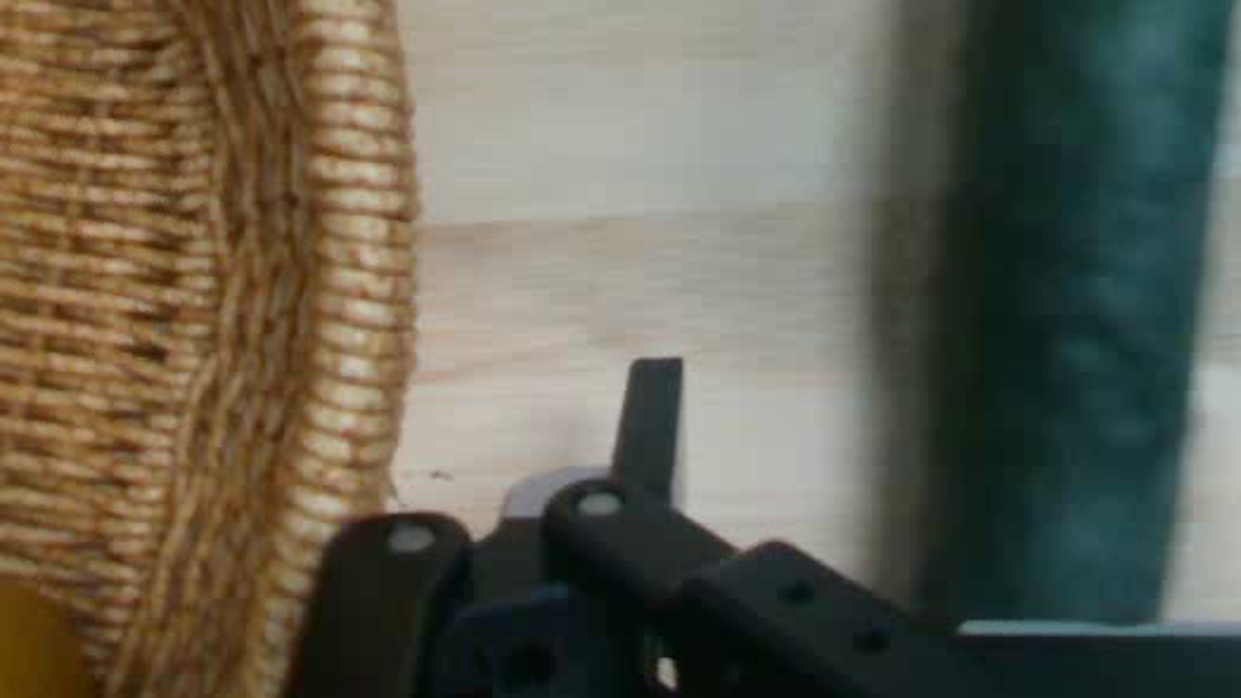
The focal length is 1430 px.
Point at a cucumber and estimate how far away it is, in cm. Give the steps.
Position in the image: (1114, 50)
Edges: (963, 74), (1221, 109)
Size in pixels = sqrt((1221 - 963)^2 + (109 - 74)^2) = 260 px
Actual size ≈ 3.6 cm
Depth = focal length * actual size / size in pixels = 1430 * 3.6 / 260 = 19.8 cm
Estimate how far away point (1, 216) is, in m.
0.216
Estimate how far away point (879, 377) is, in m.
0.220
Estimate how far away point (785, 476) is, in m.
0.219
